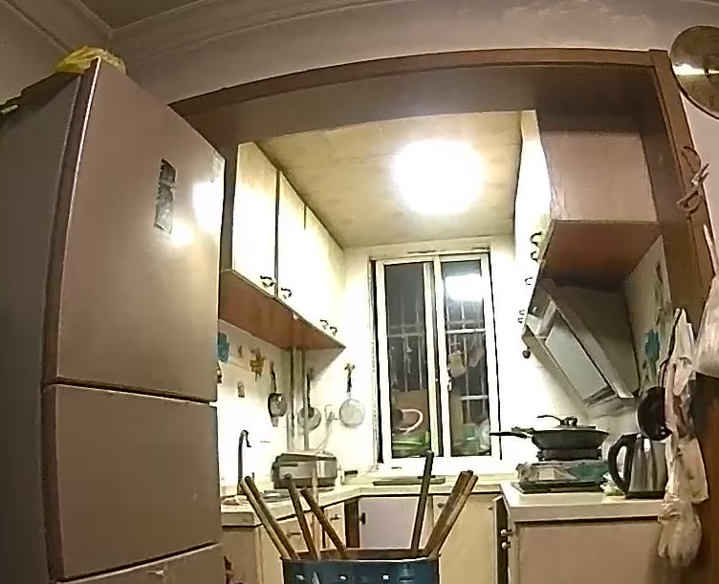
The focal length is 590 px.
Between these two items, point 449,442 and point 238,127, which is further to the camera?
point 449,442

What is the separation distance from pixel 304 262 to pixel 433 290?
3.780 ft

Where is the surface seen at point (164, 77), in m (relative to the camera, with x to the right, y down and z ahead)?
(-0.678, -0.798, 1.939)

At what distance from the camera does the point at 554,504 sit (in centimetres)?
155.9

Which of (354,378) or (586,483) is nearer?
(586,483)

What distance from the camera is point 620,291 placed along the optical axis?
7.576 feet

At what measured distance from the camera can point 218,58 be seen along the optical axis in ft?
6.237

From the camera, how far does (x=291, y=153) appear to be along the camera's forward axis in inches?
105.47

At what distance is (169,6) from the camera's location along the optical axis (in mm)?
1912

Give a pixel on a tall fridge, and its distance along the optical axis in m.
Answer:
(101, 378), 1.031 m

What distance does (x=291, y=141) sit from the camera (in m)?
2.585

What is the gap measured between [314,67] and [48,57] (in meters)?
0.930

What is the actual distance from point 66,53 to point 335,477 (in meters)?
2.581

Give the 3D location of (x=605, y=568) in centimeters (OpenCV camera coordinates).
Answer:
(71.4, 76.1, 145.0)

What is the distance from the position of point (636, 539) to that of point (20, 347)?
5.352 feet

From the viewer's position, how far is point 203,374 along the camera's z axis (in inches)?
54.92

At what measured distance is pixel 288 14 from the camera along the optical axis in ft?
6.102

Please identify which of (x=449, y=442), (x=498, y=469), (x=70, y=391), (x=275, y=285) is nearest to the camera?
(x=70, y=391)
